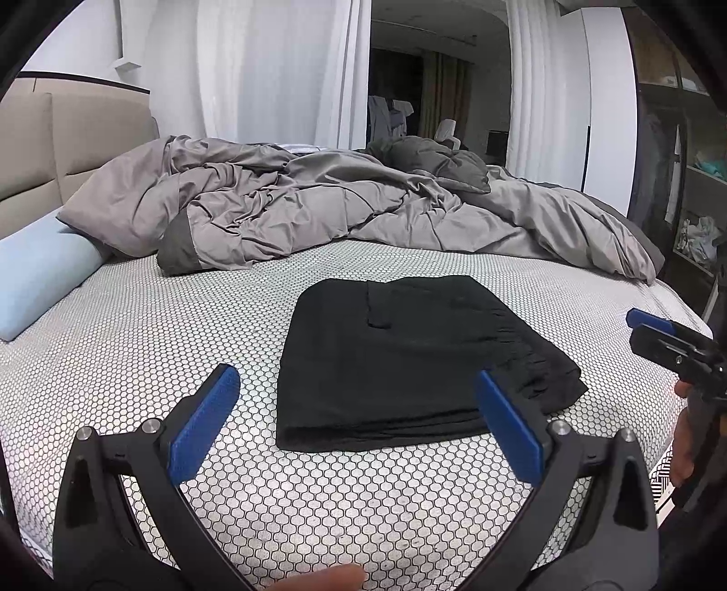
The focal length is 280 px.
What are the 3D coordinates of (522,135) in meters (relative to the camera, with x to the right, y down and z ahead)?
(1.341, -1.231, 1.726)

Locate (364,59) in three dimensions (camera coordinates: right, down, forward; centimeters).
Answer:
(5.8, -165.3, 153.1)

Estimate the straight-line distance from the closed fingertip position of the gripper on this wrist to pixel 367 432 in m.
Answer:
0.143

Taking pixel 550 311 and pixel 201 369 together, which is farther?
pixel 550 311

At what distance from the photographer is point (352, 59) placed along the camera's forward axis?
4.978 feet

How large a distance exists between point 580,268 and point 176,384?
103.4cm

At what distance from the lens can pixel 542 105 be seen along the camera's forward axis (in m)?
1.552

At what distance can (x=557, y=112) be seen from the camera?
153.2 cm

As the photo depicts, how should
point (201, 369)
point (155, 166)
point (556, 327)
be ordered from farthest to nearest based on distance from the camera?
point (155, 166) > point (556, 327) > point (201, 369)

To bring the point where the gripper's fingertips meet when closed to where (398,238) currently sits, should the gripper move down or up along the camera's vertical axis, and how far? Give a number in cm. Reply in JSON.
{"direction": "up", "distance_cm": 16.5}

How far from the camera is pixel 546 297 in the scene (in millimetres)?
513

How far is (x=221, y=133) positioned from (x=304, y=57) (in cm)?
84.8

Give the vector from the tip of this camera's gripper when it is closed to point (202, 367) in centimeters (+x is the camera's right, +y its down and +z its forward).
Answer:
(-18.3, 5.9, 15.6)

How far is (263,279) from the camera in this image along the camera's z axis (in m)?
0.517

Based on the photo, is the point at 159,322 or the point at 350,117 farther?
the point at 350,117

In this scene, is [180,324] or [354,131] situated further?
[354,131]

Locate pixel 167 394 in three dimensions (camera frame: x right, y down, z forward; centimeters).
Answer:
(-20.4, 11.5, 23.5)

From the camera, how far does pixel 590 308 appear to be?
0.465 metres

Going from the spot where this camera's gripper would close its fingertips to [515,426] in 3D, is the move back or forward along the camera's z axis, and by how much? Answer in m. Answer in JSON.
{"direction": "back", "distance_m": 0.059}

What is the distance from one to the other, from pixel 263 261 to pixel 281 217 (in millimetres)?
140

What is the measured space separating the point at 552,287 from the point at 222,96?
231.6 centimetres

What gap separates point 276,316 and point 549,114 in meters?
2.580

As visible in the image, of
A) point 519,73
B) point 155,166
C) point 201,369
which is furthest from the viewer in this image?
point 519,73

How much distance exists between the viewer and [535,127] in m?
1.667

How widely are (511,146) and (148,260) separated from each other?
2.471 metres

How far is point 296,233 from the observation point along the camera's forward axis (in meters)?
0.672

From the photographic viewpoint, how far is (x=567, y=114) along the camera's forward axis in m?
1.498
